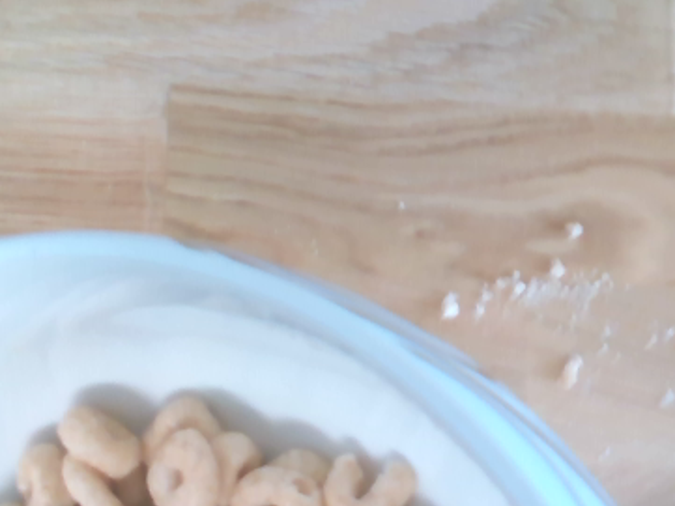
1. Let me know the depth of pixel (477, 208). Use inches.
12.2
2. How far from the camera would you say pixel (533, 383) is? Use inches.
12.0
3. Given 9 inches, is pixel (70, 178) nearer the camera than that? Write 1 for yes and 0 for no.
0
